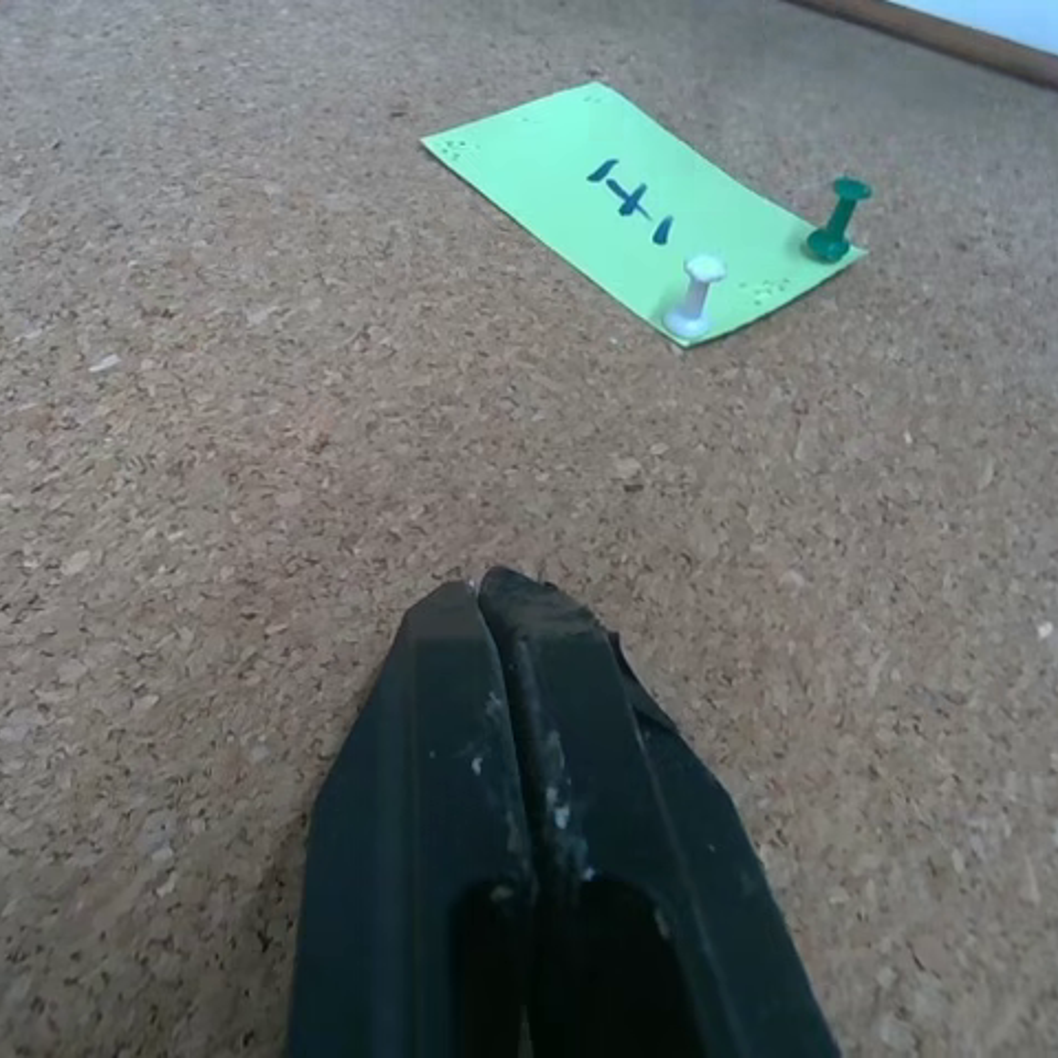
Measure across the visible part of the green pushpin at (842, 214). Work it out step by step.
Physical size ≈ 1.5 cm
Edge pixels: (820, 260), (858, 181)
Size in pixels = sqrt((858 - 820)^2 + (260 - 181)^2) = 88 px
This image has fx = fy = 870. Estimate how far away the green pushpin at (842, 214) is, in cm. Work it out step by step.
Depth = focal length * physical size / size in pixels = 870 * 1.5 / 88 = 14.8 cm
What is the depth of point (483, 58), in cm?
20.0
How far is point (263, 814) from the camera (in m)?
0.09
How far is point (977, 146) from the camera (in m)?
0.20
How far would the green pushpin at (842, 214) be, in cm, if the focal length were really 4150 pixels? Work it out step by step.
Depth = focal length * physical size / size in pixels = 4150 * 1.5 / 88 = 70.7 cm
